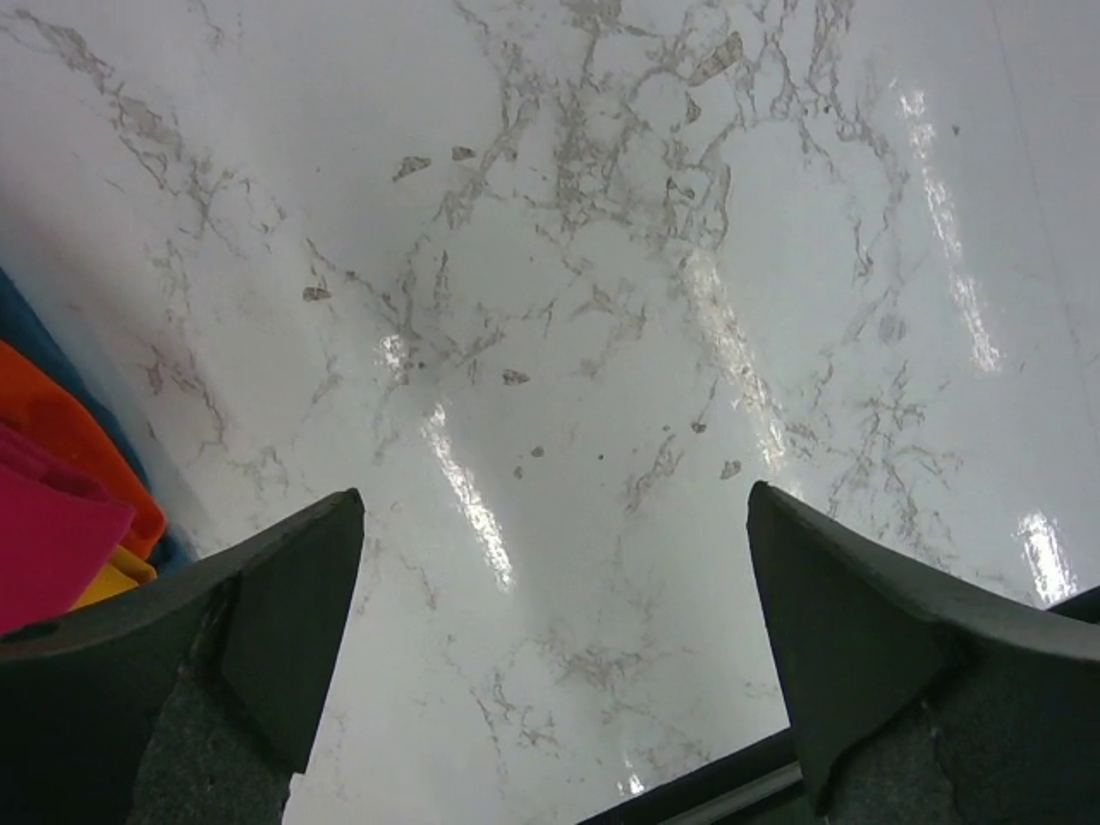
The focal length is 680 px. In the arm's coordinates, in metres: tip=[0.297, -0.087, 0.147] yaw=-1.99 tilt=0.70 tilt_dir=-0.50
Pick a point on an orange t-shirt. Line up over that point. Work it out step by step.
Orange t-shirt: at (40, 411)
Going straight down, the gripper lands at: (533, 402)
Error right in the image ≈ -0.170 m
Error up in the image ≈ 0.008 m
Image right, in the arm's axes = (cos(yaw), sin(yaw)) = (cos(-1.99), sin(-1.99)) = (-0.407, -0.913)
Image up, in the arm's axes = (-sin(yaw), cos(yaw)) = (0.913, -0.407)
Move = error right × image right + error up × image up = -0.170 × (-0.407, -0.913) + 0.008 × (0.913, -0.407) = (0.076, 0.152) m
Goal = tip + move = (0.297, -0.087) + (0.076, 0.152) = (0.373, 0.065) m
Length of the move = √(0.076² + 0.152²) = 0.170 m
Lined up to begin with (within 0.02 m)? 0.170 ≥ 0.02, so no
